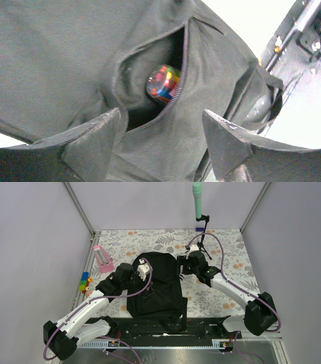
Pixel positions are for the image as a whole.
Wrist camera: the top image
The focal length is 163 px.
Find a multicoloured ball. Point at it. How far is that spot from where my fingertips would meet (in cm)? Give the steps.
Where the fingertips would meet: at (158, 113), depth ~ 14.9 cm
Multicoloured ball: at (163, 83), depth ~ 18.8 cm
Ahead = object depth - fingertip depth = 18.8 - 14.9 = 3.9 cm
Right of the fingertips ~ 0.5 cm
Down from the fingertips ~ -2.9 cm
Total distance = sqrt(ahead**2 + right**2 + down**2) = sqrt(3.9**2 + 0.5**2 + (-2.9)**2) = 4.9 cm
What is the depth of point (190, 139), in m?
0.206
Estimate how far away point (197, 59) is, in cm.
18.5
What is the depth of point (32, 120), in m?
0.177
